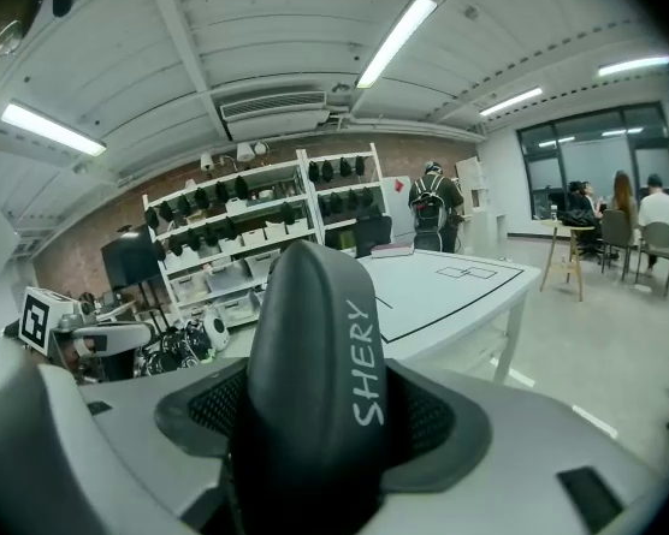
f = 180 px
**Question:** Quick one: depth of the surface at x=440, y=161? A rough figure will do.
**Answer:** About 130 inches from the camera.

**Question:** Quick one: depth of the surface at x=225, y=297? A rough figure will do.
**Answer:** About 78 inches from the camera.

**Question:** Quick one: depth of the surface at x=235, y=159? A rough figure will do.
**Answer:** About 86 inches from the camera.

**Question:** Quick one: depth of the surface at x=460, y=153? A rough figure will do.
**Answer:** About 136 inches from the camera.

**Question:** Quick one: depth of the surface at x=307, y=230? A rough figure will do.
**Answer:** About 84 inches from the camera.

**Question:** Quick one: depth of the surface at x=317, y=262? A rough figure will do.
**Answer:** About 4 inches from the camera.

